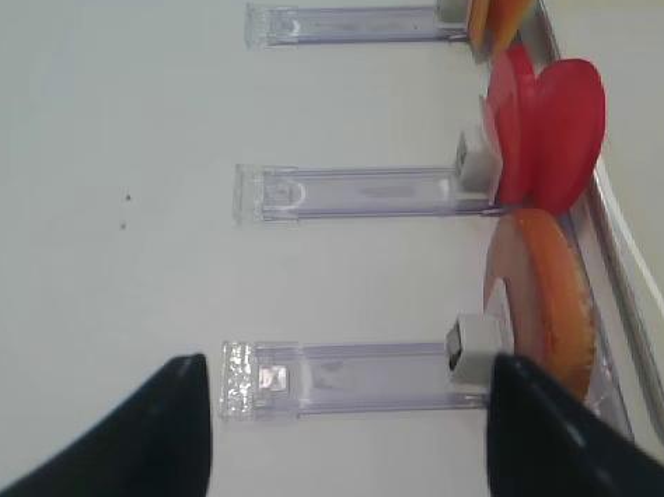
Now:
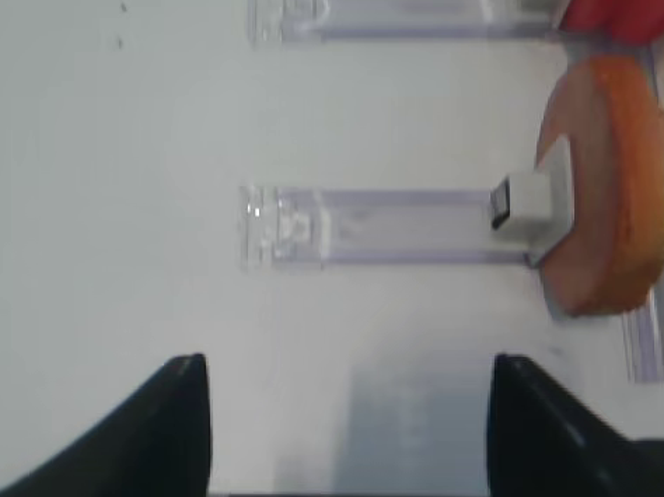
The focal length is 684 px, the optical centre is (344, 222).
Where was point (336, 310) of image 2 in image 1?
[312, 454]
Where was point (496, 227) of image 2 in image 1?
[453, 367]
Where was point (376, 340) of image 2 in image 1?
[350, 482]
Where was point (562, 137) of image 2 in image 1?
[499, 280]
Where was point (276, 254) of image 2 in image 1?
[256, 404]
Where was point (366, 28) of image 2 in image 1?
[334, 209]
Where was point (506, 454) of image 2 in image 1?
on the gripper
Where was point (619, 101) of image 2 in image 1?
[534, 238]
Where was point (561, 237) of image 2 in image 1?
hidden
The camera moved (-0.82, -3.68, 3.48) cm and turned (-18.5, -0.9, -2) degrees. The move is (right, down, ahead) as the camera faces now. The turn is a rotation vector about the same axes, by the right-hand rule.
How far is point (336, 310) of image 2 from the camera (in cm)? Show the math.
Same point in image 1: (312, 454)
Lens distortion: small
Corrected for the turn = (312, 454) rotated by (18.5, 0.9, 2) degrees = (320, 224)
Parallax in y = 224 - 310 = -86 px
Pixels from centre = 224 - 222 = 2 px
Depth = (focal length * move down - pixels from centre * move ahead) / parallax = (684 * (-3.68) - 2 * 3.48) / (-86) = (-2517.12 - 6.96) / (-86) = -2524.08 / (-86) = 29.3 cm
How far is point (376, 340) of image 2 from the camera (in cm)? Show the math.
Same point in image 1: (350, 482)
Lens distortion: small
Corrected for the turn = (350, 482) rotated by (18.5, 0.9, 2) degrees = (355, 250)
Parallax in y = 250 - 340 = -90 px
Pixels from centre = 250 - 222 = 28 px
Depth = (focal length * move down - pixels from centre * move ahead) / parallax = (684 * (-3.68) - 28 * 3.48) / (-90) = (-2517.12 - 97.44) / (-90) = -2614.56 / (-90) = 29.1 cm
